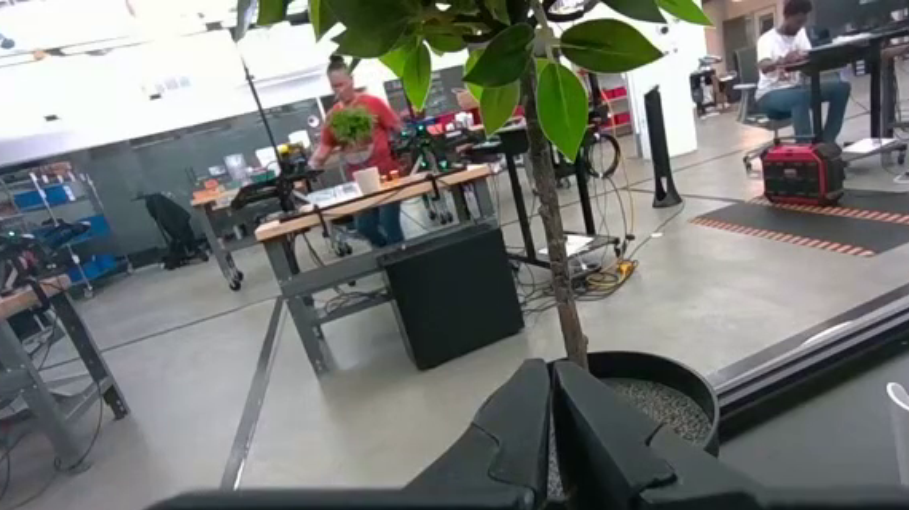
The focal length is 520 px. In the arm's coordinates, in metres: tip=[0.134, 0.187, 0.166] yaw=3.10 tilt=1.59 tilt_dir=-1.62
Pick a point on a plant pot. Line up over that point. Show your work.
Plant pot: pixel (651, 391)
Going straight down, the gripper lands: below the picture
Error right in the picture: about 0.044 m
Error up in the picture: about 0.143 m
Picture right, in the arm's axes = (cos(yaw), sin(yaw)) = (cos(3.10), sin(3.10)) = (-0.999, 0.042)
Picture up, in the arm's axes = (-sin(yaw), cos(yaw)) = (-0.042, -0.999)
Move = error right * picture right + error up * picture up = 0.044 * (-0.999, 0.042) + 0.143 * (-0.042, -0.999) = (-0.050, -0.141) m
New position = tip + move = (0.134, 0.187) + (-0.050, -0.141) = (0.084, 0.046) m
Length of the move = sqrt((-0.050)^2 + (-0.141)^2) = 0.150 m
Lined up to begin with (within 0.02 m)? 0.150 >= 0.02, so no
